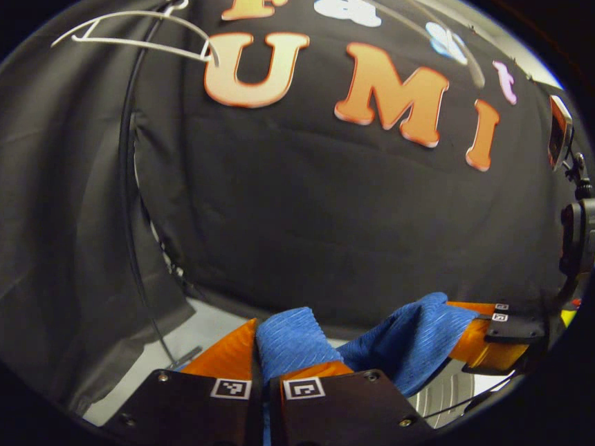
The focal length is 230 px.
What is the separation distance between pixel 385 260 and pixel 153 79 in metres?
1.013

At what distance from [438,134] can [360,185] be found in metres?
0.321

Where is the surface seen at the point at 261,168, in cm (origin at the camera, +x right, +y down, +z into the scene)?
(-10.1, -17.7, 60.5)

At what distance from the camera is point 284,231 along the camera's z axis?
685 mm

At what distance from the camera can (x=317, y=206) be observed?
64.2 centimetres

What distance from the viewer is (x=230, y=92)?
1.617 ft

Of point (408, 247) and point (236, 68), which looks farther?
point (408, 247)

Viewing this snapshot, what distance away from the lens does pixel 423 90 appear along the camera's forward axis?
1.470 ft

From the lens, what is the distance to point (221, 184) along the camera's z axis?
638 mm

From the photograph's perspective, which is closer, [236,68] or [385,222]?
[236,68]

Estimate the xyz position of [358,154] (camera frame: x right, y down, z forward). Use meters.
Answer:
(0.174, -0.212, 0.571)

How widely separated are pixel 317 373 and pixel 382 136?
2.048 ft

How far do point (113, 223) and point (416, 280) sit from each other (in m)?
1.089

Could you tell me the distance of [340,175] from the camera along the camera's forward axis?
1.969 feet

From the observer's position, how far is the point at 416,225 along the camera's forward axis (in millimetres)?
638

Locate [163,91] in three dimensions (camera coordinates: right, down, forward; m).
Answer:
(-0.397, -0.464, 0.472)

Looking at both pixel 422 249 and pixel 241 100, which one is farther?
pixel 422 249

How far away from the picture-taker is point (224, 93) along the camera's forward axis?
0.494 metres

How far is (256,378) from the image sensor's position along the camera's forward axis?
75 mm

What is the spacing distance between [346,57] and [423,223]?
0.608 metres

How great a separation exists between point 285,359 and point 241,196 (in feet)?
1.995
